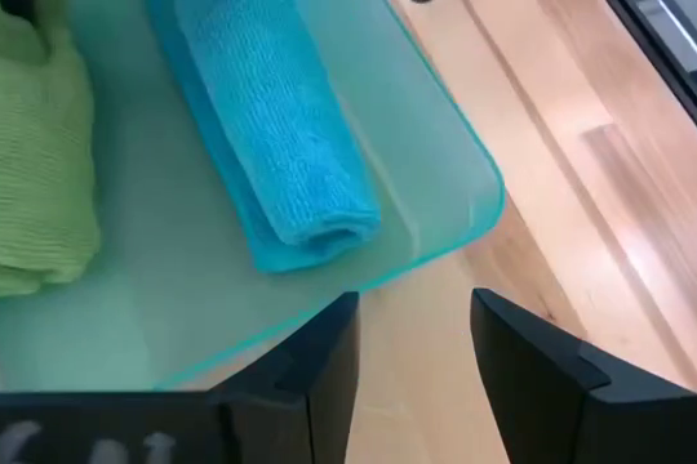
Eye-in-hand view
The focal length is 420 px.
What three-part shift, in the hand's frame, reaches the blue towel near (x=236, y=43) in mm? Return JSON. Positive means right and down and forward.

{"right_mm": -66, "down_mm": -72, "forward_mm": 88}

For alignment with the green cloth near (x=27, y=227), would you move the gripper left or right? Return JSON.

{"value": "left"}

What's the distance between the gripper's fingertips and the teal basket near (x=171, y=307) in mm? Return JSON.

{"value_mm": 114}

The green cloth: how far above or below the gripper axis, as the wrist camera sees it in mm? Return JSON. Use signs: + is down.

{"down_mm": -13}

I need the approach-axis distance from the fingertips to the green cloth. Give it in mm. Return JSON.

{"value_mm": 29}

